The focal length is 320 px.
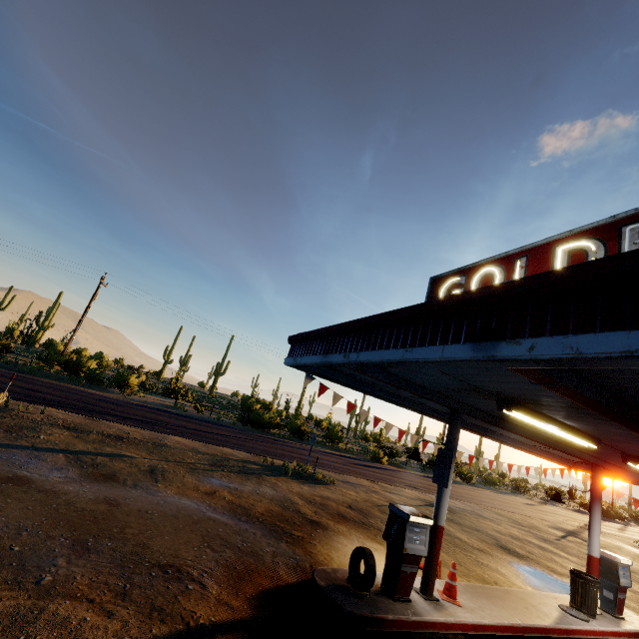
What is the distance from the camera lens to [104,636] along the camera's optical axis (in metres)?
3.64

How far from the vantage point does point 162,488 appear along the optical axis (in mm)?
8406

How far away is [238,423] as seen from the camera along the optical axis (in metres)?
26.8

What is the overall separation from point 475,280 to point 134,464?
34.4 ft

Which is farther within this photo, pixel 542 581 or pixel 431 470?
pixel 431 470

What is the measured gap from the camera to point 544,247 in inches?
214

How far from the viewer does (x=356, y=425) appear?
2137 inches

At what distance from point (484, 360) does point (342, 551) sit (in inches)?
291

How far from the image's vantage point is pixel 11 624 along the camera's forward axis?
3.45m

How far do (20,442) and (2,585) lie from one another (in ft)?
20.2

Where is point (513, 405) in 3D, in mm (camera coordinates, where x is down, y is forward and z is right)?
(1586, 5867, 3566)

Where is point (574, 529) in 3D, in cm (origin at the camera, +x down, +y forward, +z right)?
(1608, 2444, 1951)

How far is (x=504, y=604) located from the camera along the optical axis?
753 centimetres

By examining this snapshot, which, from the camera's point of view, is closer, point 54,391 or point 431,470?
point 54,391

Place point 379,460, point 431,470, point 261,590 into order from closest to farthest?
1. point 261,590
2. point 379,460
3. point 431,470

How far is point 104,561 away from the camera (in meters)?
4.96

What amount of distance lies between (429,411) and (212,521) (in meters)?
6.93

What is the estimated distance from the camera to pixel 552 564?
13.2 metres

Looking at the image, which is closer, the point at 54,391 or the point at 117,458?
the point at 117,458

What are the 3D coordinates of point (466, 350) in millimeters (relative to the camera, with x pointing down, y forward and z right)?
(338, 3430, 1581)

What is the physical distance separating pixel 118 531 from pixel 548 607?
10.5 metres

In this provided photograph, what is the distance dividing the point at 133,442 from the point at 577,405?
12972 millimetres

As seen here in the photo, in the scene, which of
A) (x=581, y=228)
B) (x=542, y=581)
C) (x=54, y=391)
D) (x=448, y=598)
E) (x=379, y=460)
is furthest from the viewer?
(x=379, y=460)
